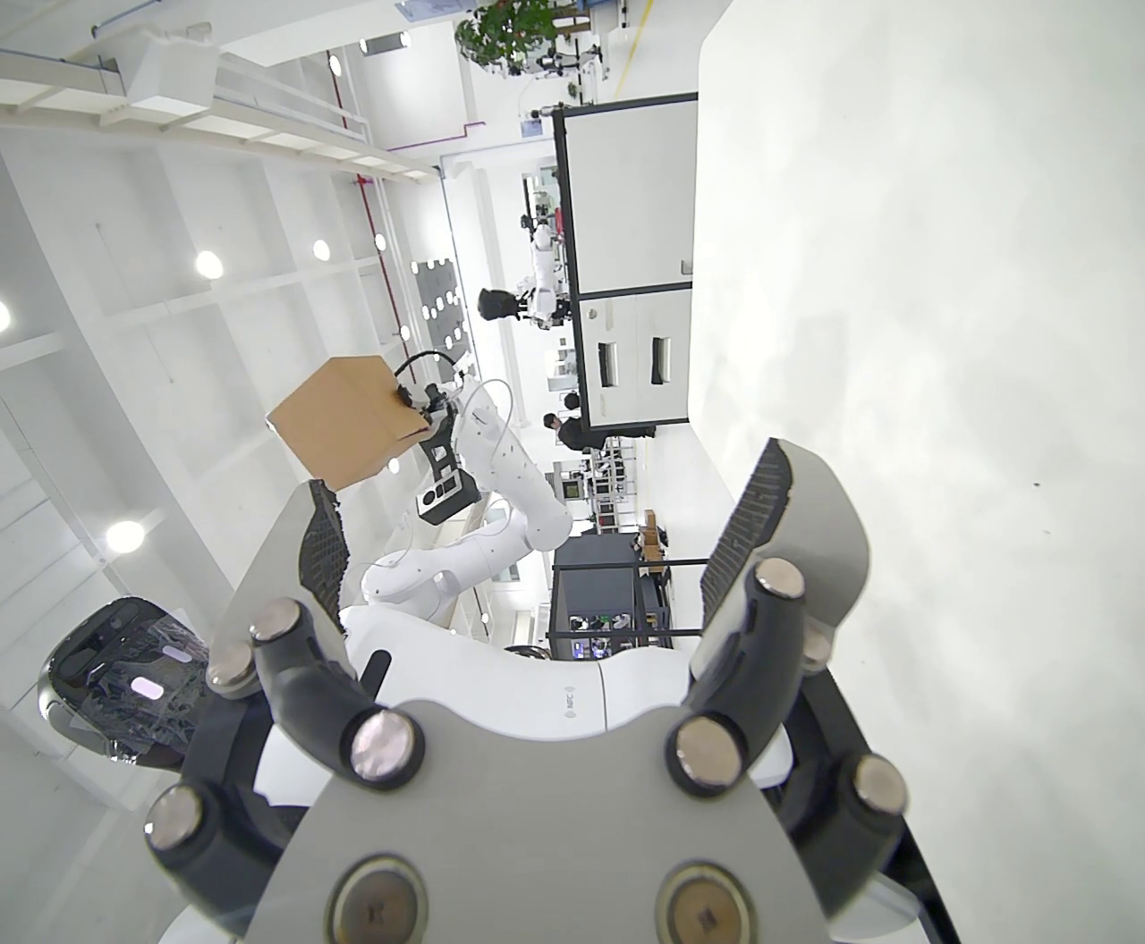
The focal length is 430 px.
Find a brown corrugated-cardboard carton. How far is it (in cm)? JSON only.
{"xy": [347, 421], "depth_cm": 33.1}
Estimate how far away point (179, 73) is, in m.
2.50
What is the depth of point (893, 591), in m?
0.28
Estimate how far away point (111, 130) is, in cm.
268.9
